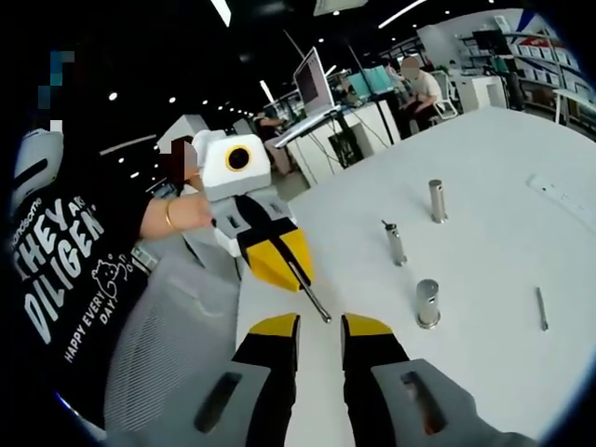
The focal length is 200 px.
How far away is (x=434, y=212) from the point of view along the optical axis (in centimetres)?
25.1

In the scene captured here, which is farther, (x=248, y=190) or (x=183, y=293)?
(x=183, y=293)

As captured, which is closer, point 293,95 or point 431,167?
point 431,167

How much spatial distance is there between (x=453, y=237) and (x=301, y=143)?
1824 millimetres

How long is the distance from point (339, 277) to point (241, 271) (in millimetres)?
240

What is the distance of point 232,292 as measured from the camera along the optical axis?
35.7cm

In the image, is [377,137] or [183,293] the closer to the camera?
[183,293]

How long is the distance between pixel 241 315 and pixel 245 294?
0.155ft

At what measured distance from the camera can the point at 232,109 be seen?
411.2cm

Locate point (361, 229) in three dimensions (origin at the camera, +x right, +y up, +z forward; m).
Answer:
(0.088, -0.003, 0.333)

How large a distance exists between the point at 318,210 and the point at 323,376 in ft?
1.157

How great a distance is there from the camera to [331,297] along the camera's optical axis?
25.5 cm

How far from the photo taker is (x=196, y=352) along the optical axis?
0.746 ft

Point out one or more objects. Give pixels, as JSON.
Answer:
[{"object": "cotter pin", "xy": [308, 292]}]

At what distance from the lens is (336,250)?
12.79 inches

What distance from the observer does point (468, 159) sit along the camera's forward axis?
320 mm

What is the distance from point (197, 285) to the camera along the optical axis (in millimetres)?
320

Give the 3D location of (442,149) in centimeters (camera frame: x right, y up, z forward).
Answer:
(34.7, 20.5, 40.5)
